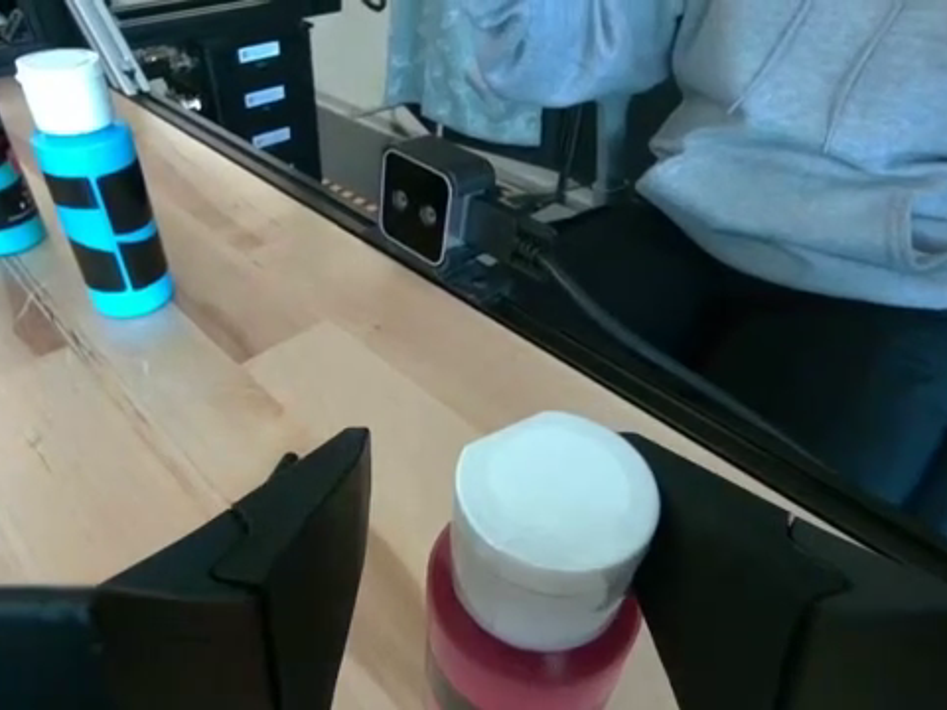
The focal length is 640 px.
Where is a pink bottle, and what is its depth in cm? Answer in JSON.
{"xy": [535, 620], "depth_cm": 8.3}
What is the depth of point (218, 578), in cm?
6.1
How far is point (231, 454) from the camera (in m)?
0.214
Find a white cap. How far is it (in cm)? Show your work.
Location: (557, 496)
Opposite edges: (555, 413), (555, 649)
Span in the image = 649 − 413 = 236 px
Physical span ≈ 3.2 cm
Distance from the camera = focal length × physical span / span in the image = 640 × 3.2 / 236 = 8.7 cm
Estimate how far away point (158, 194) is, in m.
0.354
